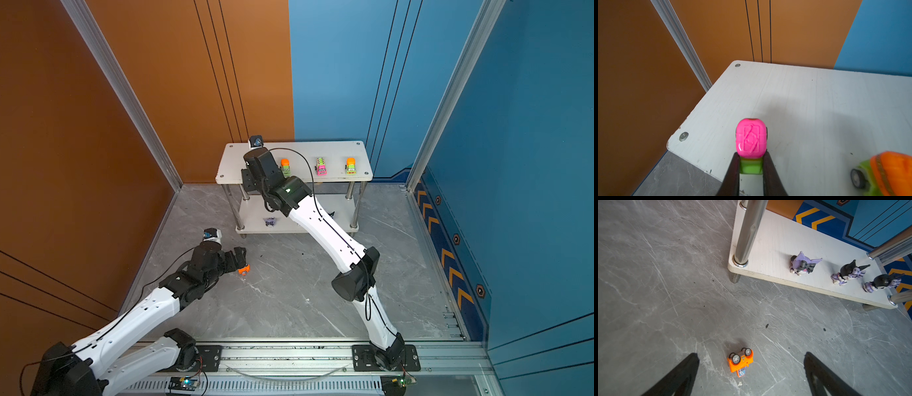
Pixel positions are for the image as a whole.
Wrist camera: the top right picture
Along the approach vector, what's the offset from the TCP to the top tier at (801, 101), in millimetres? 72 millimetres
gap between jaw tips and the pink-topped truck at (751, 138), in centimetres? 2.9 centimetres
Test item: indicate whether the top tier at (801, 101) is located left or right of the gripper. right
